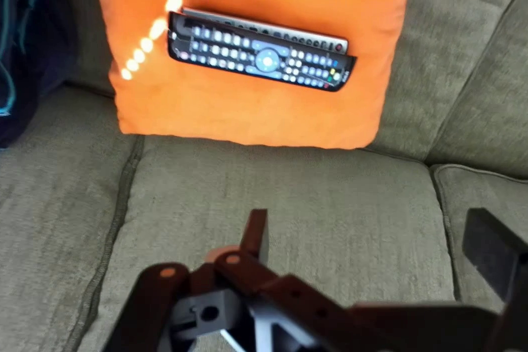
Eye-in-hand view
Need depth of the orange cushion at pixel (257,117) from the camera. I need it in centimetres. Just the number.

47.9

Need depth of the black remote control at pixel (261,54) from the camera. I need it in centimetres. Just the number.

38.9

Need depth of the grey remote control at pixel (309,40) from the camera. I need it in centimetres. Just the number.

41.6

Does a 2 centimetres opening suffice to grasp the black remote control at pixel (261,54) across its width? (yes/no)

No.

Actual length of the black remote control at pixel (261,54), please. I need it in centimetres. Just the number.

20.3

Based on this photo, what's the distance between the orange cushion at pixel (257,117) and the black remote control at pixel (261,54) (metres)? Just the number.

0.105

